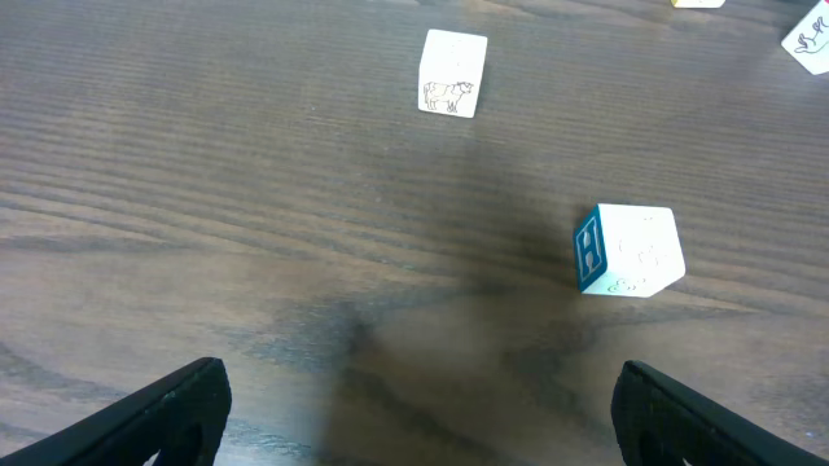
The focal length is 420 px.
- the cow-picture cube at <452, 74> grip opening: 0.03 m
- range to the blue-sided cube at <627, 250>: 0.16 m
